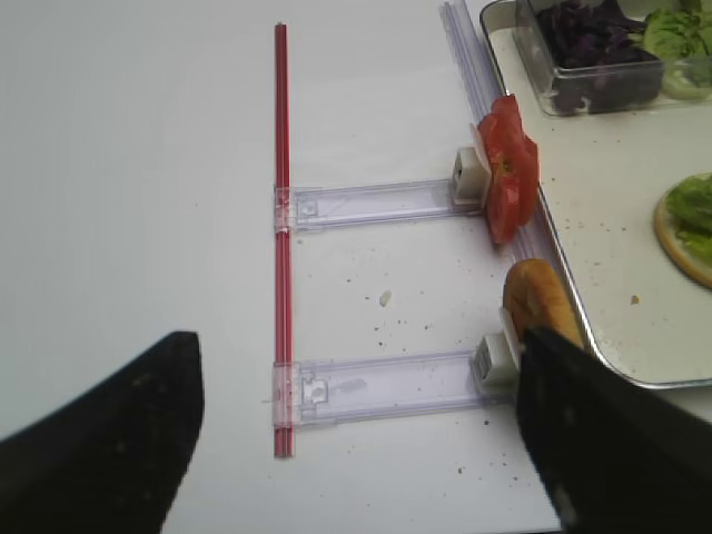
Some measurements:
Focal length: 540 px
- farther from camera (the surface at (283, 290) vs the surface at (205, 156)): surface at (205, 156)
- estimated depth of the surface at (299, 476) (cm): 30.6
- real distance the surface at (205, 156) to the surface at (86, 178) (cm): 9.3
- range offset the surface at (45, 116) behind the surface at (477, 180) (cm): 9.9
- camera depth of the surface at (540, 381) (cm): 10.6
